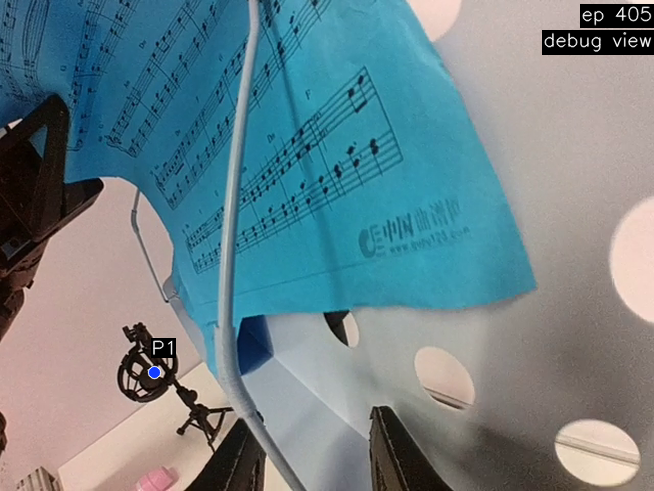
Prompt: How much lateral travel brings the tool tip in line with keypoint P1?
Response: left 22.3 cm

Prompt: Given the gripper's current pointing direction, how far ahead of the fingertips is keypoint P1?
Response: 24.6 cm

